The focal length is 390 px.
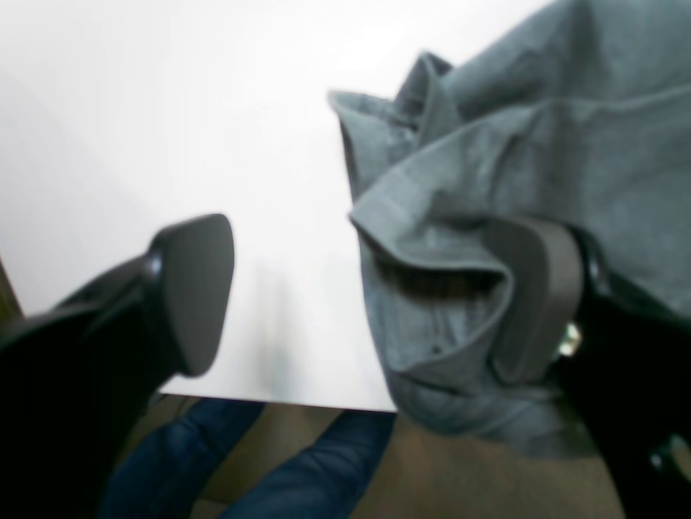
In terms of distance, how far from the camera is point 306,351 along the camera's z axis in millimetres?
165

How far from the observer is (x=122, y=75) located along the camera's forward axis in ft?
0.522

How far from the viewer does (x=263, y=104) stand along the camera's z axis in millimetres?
140

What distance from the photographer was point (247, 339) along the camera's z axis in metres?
0.175

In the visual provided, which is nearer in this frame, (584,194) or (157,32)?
(584,194)

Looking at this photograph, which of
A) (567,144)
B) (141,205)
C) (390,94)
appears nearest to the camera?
(567,144)

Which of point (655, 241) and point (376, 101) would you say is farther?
point (376, 101)

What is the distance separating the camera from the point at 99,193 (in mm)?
181

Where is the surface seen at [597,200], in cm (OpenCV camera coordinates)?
(5.9, -1.4, 8.9)

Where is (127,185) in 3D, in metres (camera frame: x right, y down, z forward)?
(-0.095, -0.032, 0.174)

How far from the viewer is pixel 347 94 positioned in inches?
4.97

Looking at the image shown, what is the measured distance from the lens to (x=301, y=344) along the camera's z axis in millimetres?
165

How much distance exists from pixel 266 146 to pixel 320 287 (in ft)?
0.185

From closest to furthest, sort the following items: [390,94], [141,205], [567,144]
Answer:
[567,144], [390,94], [141,205]

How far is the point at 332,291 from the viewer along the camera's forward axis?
0.497 ft

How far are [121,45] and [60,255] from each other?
10.9 cm

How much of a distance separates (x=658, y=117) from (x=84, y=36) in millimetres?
197

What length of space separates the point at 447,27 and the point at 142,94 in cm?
11.9

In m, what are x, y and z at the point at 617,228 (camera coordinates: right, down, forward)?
(0.064, -0.007, 0.089)

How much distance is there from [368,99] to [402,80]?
0.012 metres

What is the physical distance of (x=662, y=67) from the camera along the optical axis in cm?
8.8

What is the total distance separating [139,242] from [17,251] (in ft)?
0.274
